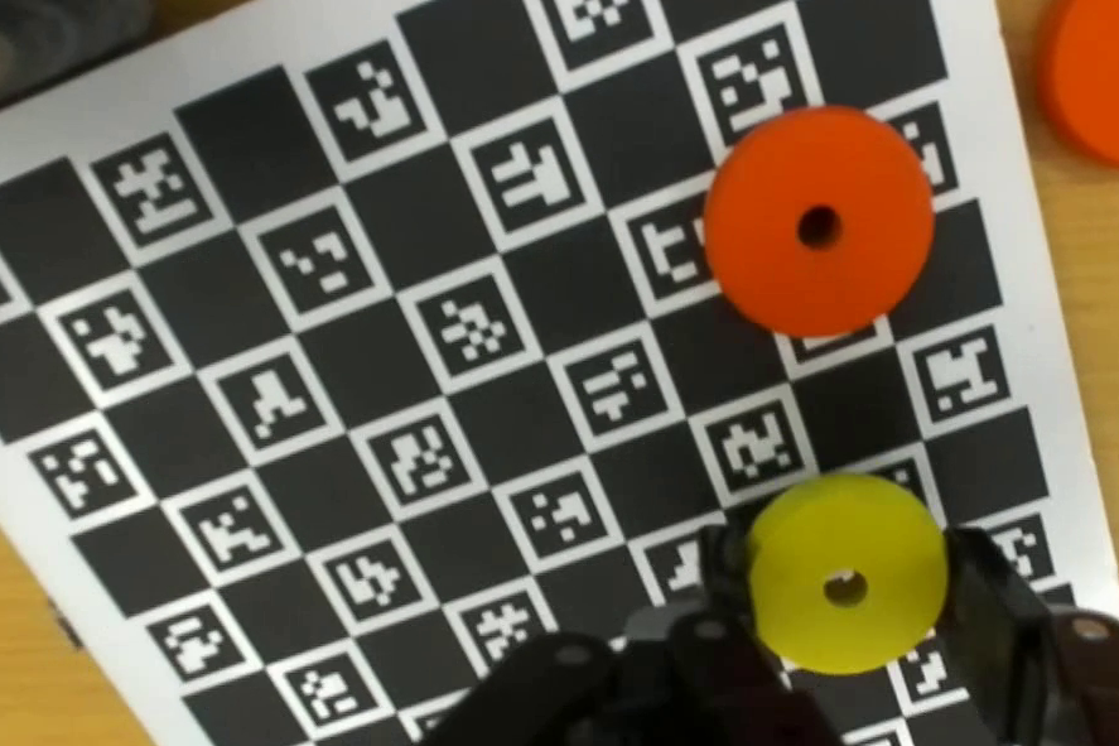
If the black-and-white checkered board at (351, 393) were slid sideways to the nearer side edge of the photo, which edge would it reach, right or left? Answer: Left.
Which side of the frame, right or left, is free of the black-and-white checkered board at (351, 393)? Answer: Right.
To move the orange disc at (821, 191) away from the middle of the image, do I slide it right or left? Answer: Right.
